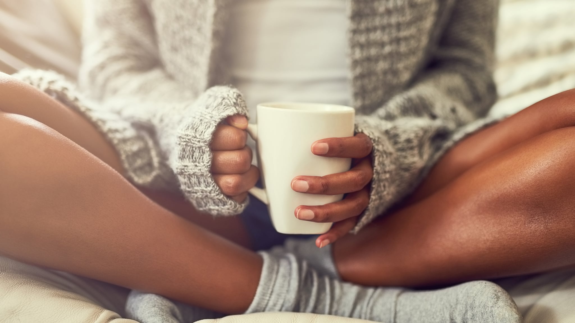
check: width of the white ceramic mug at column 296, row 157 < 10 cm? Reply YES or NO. YES
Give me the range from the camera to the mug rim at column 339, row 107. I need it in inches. 16.4
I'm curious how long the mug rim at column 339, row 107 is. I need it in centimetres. 8.6
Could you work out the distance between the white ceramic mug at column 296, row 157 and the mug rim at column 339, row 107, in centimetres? 7.6
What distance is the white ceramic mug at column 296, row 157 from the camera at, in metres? 0.374
